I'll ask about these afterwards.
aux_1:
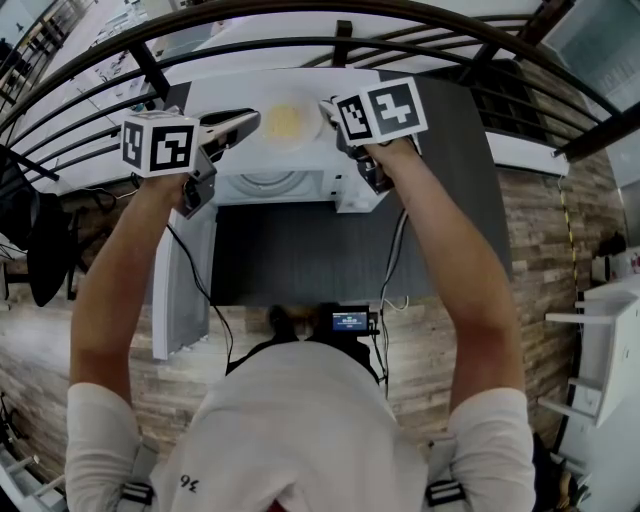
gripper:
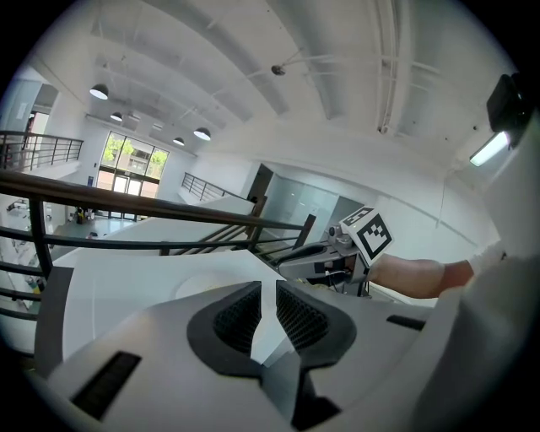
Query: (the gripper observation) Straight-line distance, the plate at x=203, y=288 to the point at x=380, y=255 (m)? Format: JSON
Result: {"result_m": 0.30}
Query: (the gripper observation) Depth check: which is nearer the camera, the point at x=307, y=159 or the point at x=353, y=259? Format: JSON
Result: {"result": "point at x=353, y=259"}
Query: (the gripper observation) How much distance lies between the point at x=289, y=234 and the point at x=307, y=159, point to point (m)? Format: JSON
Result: {"result_m": 2.63}
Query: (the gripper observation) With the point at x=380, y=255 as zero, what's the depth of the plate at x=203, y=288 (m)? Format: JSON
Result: {"result_m": 0.04}
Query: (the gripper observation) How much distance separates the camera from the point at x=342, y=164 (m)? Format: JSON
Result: {"result_m": 2.28}
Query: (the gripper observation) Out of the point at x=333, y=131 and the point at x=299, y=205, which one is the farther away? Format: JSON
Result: {"result": "point at x=299, y=205"}
